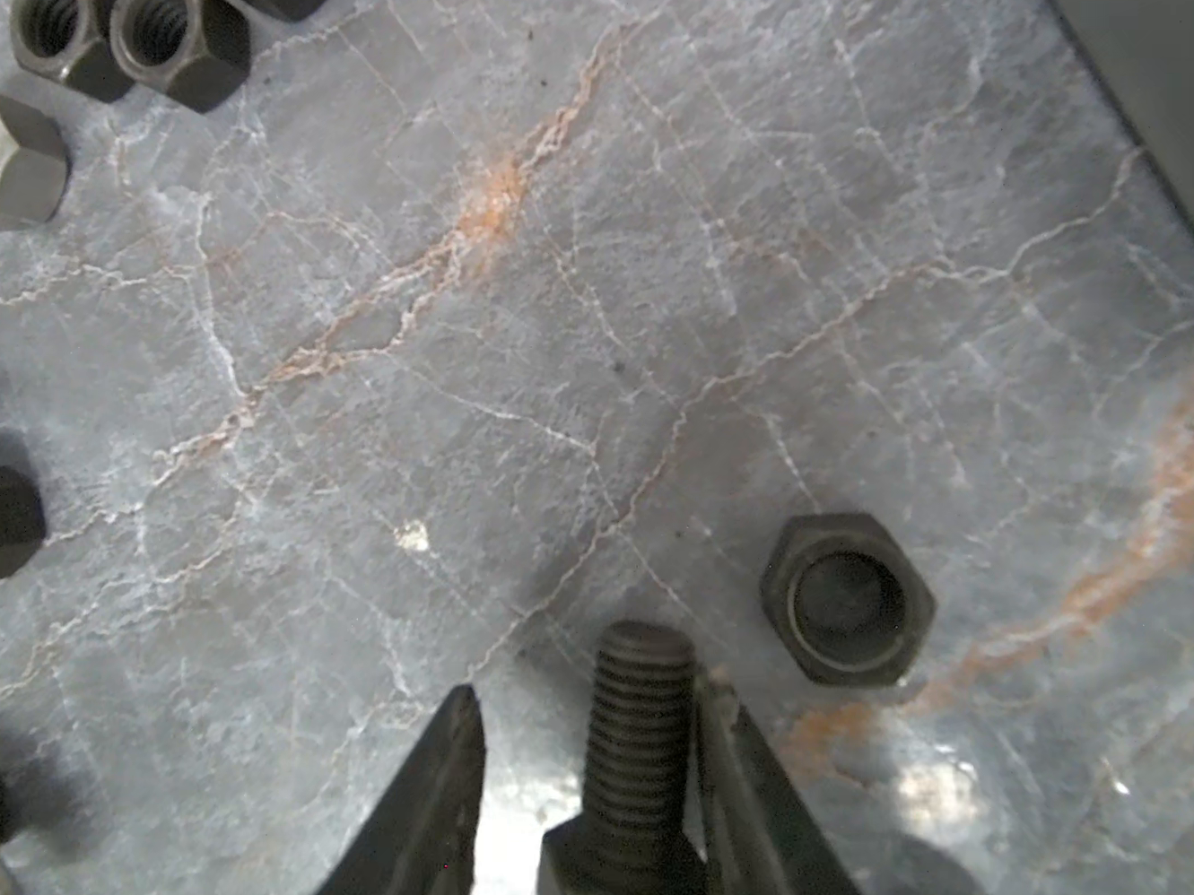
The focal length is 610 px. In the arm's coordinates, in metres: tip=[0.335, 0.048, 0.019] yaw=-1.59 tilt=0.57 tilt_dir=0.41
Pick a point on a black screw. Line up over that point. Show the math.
Black screw: at (639, 743)
Spot straight below the gripper: (580, 719)
Gap right in the picture ≈ 0.010 m
Gap up in the picture ≈ -0.001 m
Picture right, in the arm's axes = (cos(yaw), sin(yaw)) = (cos(-1.59), sin(-1.59)) = (-0.019, -1.000)
Picture up, in the arm's axes = (-sin(yaw), cos(yaw)) = (1.000, -0.019)
Move = gap right * picture right + gap up * picture up = 0.010 * (-0.019, -1.000) + (-0.001) * (1.000, -0.019) = (-0.001, -0.010) m
Goal = tip + move = (0.335, 0.048) + (-0.001, -0.010) = (0.334, 0.038) m
Length of the move = sqrt((-0.001)^2 + (-0.010)^2) = 0.010 m
Already lined up (within 0.02 m)? 0.010 < 0.02, so yes
